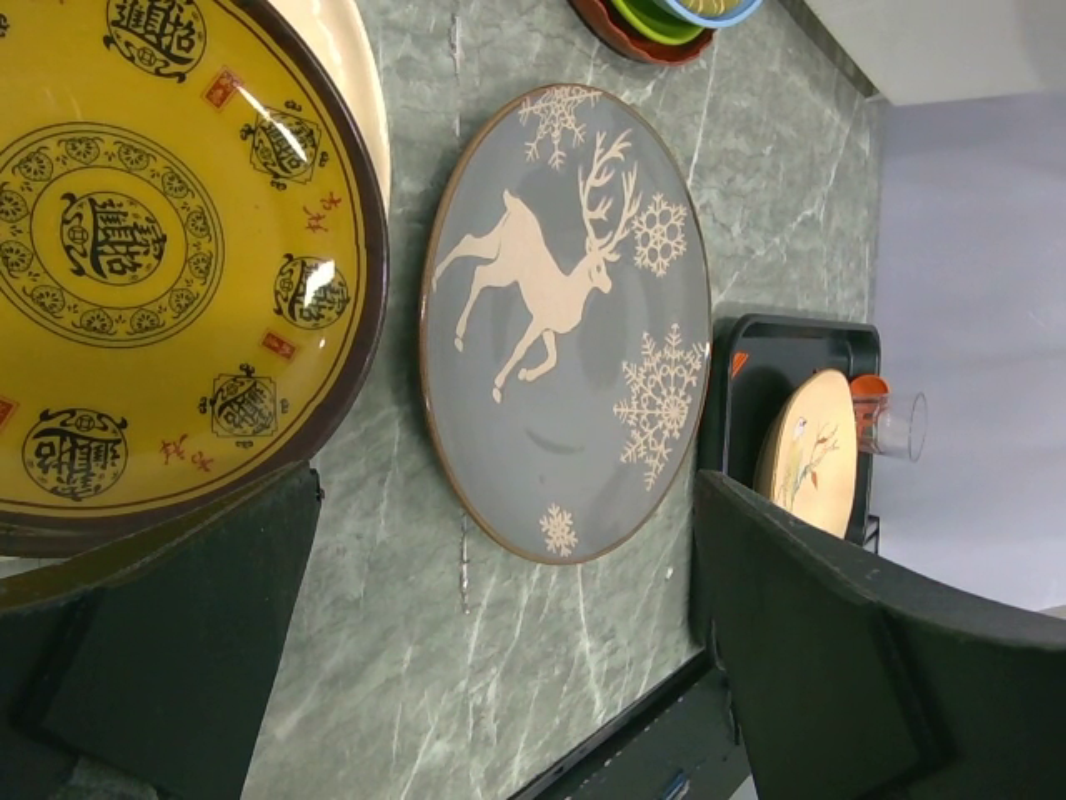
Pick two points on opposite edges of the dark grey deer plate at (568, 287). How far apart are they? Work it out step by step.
Physical size ≈ 20.7 cm
Opposite edges: (565, 85), (565, 562)
Size in pixels = 562 − 85 = 477 px
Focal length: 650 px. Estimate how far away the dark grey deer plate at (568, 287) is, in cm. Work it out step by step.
Depth = focal length × physical size / size in pixels = 650 × 20.7 / 477 = 28.2 cm
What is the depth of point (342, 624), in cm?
24.0
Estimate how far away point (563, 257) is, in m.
0.299
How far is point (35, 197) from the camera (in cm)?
15.1
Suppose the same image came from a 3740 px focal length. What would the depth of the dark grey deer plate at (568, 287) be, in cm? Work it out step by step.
Depth = focal length × physical size / size in pixels = 3740 × 20.7 / 477 = 162.3 cm
